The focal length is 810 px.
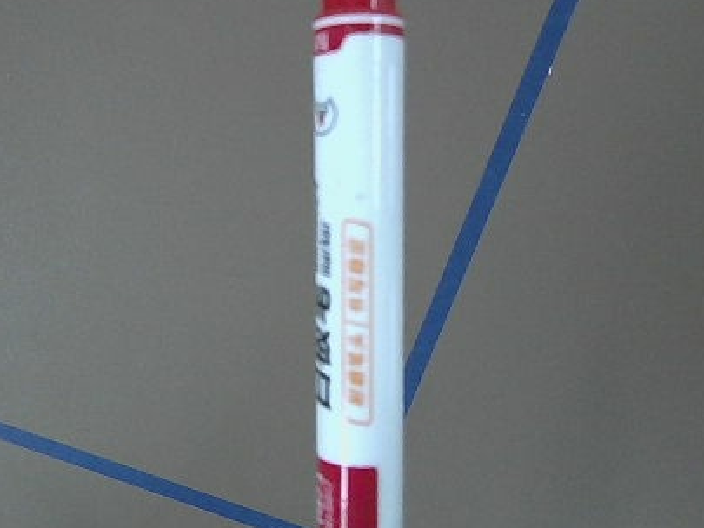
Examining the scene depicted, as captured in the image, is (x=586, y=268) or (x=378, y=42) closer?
(x=378, y=42)

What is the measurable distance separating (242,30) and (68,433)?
23.3 centimetres

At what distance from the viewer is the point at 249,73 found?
368 mm

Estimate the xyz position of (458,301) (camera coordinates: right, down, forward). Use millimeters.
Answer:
(51, 18, 400)

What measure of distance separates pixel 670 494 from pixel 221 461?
23.1 cm

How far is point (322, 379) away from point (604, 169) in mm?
282

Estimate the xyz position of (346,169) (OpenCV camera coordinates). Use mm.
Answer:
(-1, -14, 120)

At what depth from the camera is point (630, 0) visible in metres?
0.354

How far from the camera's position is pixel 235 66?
368 millimetres

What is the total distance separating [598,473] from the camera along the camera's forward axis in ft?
1.400

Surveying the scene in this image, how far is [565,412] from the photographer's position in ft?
1.367

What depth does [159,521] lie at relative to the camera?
44.6cm

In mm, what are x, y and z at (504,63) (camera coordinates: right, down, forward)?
(69, -91, 364)

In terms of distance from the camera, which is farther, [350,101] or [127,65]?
[127,65]

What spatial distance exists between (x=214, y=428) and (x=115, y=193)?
13.4 cm

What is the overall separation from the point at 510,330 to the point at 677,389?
87mm

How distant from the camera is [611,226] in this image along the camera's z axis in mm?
386

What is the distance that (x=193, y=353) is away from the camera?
0.414 meters

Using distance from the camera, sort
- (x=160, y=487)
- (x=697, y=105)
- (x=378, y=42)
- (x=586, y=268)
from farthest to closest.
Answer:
(x=160, y=487)
(x=586, y=268)
(x=697, y=105)
(x=378, y=42)

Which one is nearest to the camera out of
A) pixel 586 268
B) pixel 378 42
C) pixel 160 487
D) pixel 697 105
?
pixel 378 42

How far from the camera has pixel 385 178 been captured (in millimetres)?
121

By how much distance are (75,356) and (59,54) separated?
0.510ft

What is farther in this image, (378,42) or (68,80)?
(68,80)
